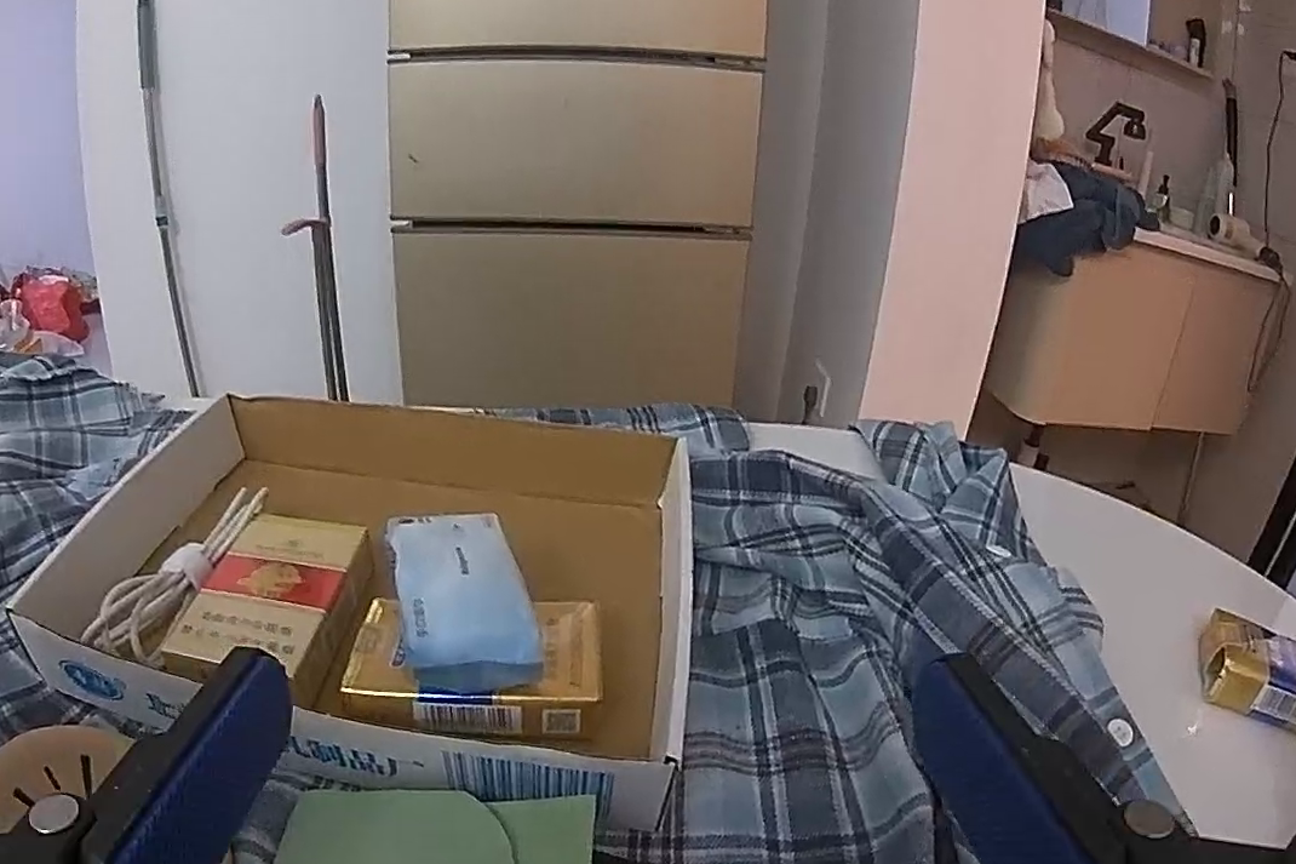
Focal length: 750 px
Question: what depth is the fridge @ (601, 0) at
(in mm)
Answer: 870

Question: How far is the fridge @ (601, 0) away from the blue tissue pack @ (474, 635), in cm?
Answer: 92.0

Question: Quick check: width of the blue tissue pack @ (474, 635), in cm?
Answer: 4.0

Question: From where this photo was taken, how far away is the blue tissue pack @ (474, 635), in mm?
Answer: 214

